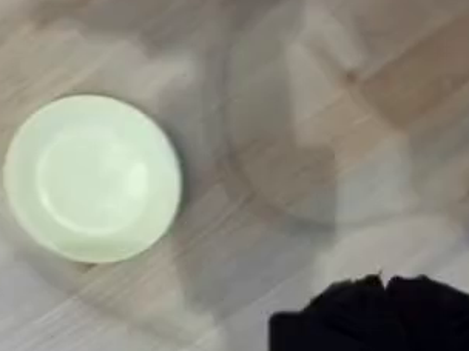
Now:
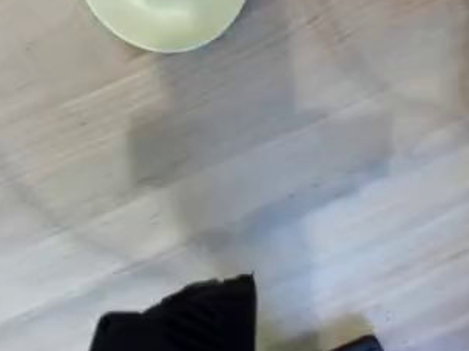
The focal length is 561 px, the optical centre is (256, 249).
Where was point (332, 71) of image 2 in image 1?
[279, 239]
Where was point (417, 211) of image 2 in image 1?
hidden
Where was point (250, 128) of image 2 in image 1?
[212, 306]
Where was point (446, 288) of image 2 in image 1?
out of view
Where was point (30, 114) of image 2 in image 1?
[0, 339]
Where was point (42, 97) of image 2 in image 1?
[9, 322]
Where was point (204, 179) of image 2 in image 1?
out of view
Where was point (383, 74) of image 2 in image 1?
[330, 230]
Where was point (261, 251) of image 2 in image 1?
out of view
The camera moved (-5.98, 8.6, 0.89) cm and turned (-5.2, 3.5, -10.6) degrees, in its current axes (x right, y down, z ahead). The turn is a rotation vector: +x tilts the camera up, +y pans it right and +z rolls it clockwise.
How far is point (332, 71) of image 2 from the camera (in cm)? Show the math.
Same point in image 1: (279, 239)
Lens distortion: small
With the camera's turn undone = (279, 239) rotated by (5.2, -3.5, 10.6) degrees = (251, 189)
Shift in y = 189 - 71 = 118 px
Pixels from centre = 189 - 249 = -60 px
Depth = (focal length * move down - pixels from centre * move ahead) / shift = (561 * 8.6 - (-60) * 0.89) / 118 = (4824.6 - (-53.4)) / 118 = 4878 / 118 = 41.3 cm
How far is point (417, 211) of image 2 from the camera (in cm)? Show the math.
Same point in image 1: hidden, so can't triangulate
Depth ~ 46.5 cm
